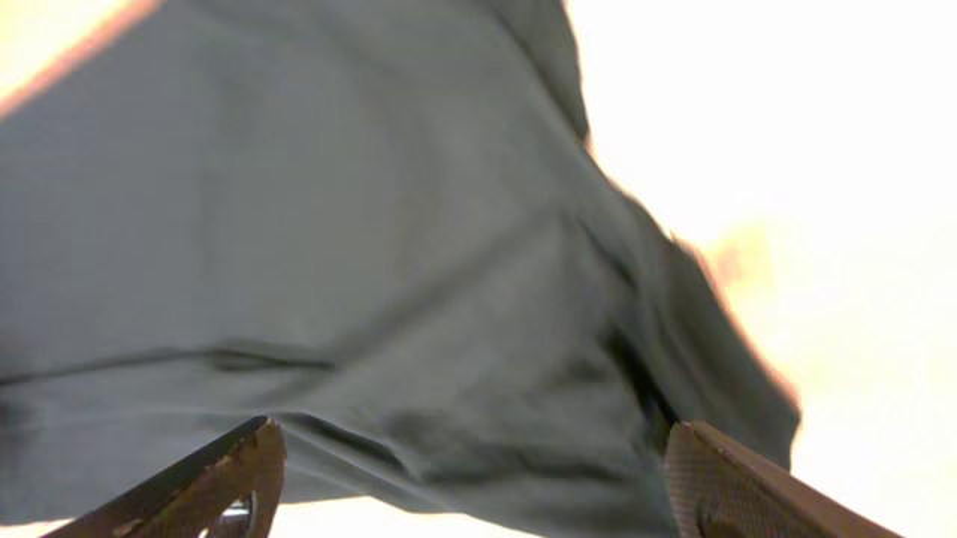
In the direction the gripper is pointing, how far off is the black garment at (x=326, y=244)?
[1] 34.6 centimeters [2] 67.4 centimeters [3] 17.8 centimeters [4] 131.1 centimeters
3
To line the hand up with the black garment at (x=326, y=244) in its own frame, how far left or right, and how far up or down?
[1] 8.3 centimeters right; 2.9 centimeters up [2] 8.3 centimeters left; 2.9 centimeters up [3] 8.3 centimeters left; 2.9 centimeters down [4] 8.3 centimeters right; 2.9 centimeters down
3
